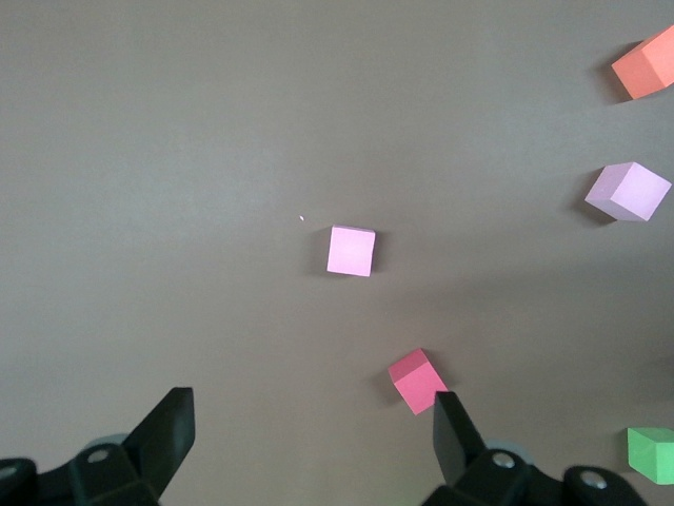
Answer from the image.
| remaining fingertip advance to the purple block seen at (352, 245) (cm) | 40.6 |
| Cam view up-or-down from the tool axis for the purple block seen at (352, 245) | up |
| the purple block seen at (352, 245) sideways distance from gripper (cm; use signs: + is right) | +2.6 |
